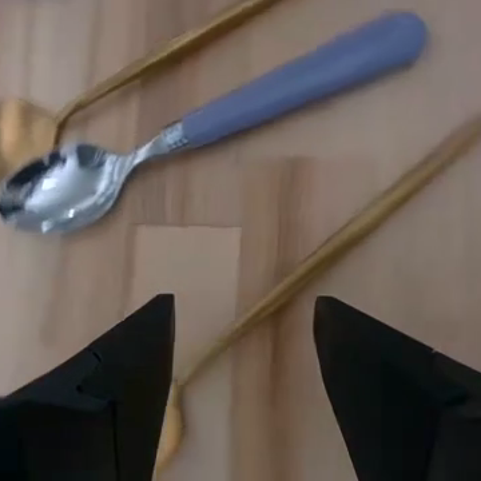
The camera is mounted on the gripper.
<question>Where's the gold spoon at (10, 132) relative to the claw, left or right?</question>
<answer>left</answer>
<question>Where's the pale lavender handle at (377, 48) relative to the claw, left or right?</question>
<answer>right</answer>
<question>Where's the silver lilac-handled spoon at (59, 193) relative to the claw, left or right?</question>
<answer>left</answer>
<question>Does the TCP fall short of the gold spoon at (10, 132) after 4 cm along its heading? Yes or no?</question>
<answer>yes</answer>
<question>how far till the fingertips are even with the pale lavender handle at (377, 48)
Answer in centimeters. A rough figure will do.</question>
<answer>6 cm</answer>
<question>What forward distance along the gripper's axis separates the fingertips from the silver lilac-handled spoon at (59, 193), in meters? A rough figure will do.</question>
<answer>0.06 m</answer>
